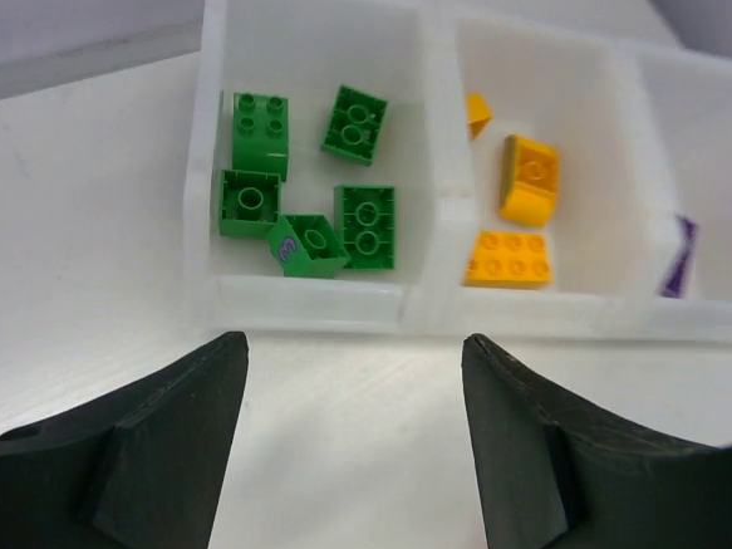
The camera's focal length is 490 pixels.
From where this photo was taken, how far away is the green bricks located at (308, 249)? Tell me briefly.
The camera is 10.0 inches from the green bricks located at (308, 249).
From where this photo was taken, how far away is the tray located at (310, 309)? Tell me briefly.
The camera is 9.3 inches from the tray located at (310, 309).
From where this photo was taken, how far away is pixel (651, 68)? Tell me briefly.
The camera is 12.3 inches from pixel (651, 68).
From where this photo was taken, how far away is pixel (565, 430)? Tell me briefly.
The camera is 3.0 inches from pixel (565, 430).
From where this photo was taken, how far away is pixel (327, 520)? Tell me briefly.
The camera is 9.5 inches from pixel (327, 520).
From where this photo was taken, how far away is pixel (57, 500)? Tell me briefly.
The camera is 2.4 inches from pixel (57, 500).
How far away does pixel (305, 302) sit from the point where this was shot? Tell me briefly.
It's 9.2 inches away.
